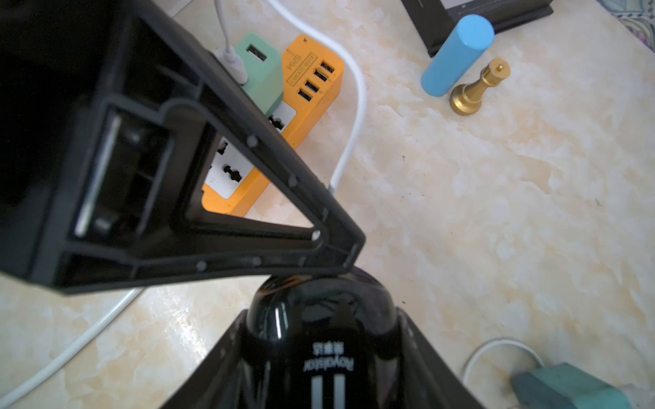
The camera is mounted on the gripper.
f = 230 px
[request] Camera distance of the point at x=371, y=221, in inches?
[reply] Around 7.9 in.
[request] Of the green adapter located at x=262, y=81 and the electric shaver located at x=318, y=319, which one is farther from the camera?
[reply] The green adapter.
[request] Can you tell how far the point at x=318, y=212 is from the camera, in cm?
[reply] Around 6.8 cm.
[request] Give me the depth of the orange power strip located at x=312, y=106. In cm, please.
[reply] Around 18.6 cm.
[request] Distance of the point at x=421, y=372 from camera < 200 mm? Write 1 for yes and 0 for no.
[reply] 1
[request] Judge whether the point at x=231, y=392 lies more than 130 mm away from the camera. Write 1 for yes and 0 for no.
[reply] 0
